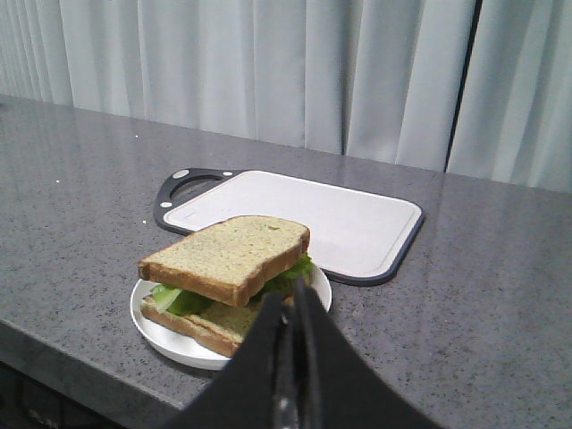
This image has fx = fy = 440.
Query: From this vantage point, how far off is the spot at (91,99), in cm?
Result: 114.6 cm
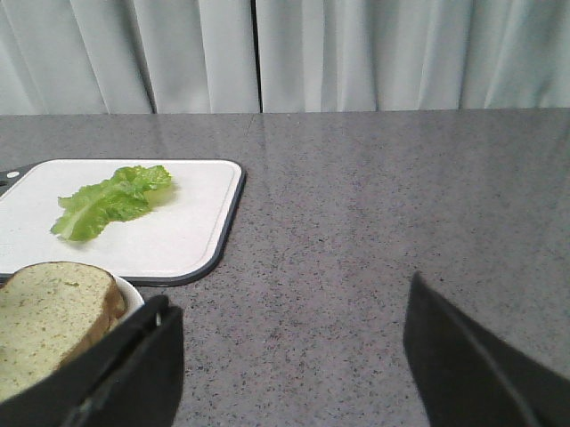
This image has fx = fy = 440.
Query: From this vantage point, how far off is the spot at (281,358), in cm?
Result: 35.3 cm
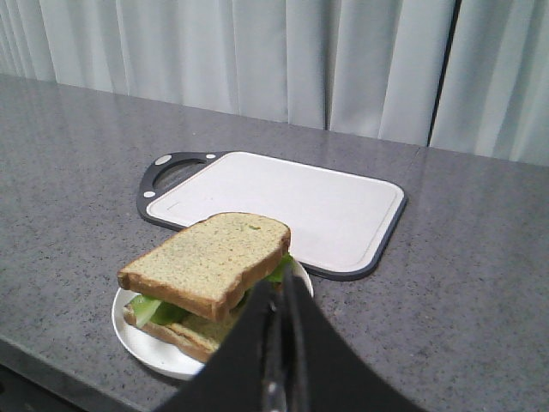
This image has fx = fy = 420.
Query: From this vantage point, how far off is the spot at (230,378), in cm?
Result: 7.0 cm
